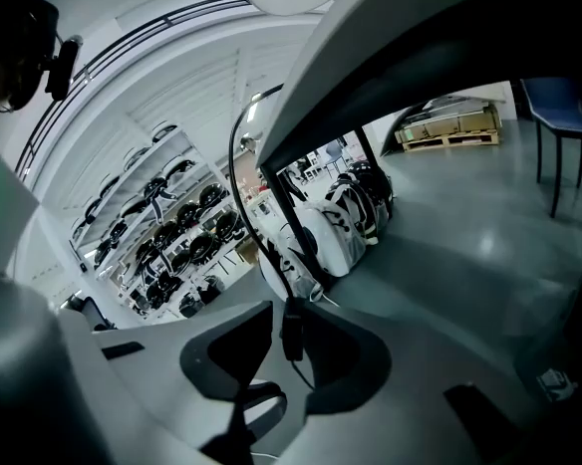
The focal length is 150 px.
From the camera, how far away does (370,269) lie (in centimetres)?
75.8

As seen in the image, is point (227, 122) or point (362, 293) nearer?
point (362, 293)

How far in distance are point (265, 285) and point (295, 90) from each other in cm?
127.6

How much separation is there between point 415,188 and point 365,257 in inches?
30.37

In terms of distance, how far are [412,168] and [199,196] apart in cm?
223.1

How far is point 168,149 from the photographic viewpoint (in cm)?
122.0

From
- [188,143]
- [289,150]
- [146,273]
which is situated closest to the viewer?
[289,150]

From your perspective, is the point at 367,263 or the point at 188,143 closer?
the point at 367,263

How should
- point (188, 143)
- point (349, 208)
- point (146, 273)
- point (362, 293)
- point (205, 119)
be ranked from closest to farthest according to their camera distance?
point (362, 293), point (349, 208), point (146, 273), point (188, 143), point (205, 119)

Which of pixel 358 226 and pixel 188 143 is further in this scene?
pixel 188 143

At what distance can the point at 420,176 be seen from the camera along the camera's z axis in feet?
3.515

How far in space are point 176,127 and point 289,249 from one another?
60.95 inches

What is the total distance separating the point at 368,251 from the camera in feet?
2.838

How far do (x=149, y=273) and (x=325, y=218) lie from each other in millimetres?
1714

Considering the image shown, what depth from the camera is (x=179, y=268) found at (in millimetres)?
1387

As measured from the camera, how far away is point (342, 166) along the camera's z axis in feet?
11.180

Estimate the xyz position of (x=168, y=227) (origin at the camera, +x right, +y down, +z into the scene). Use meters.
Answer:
(-1.297, -0.049, 1.339)

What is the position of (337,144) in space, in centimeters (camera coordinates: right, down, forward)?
(111.8, -208.8, 323.9)

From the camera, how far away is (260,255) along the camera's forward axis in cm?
82.7

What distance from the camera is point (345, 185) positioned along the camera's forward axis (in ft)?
2.597

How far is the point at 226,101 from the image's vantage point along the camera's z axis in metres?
2.497

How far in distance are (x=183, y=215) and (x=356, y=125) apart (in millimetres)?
1688

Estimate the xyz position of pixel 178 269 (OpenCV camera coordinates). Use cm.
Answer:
(-120.7, 40.4, 138.0)
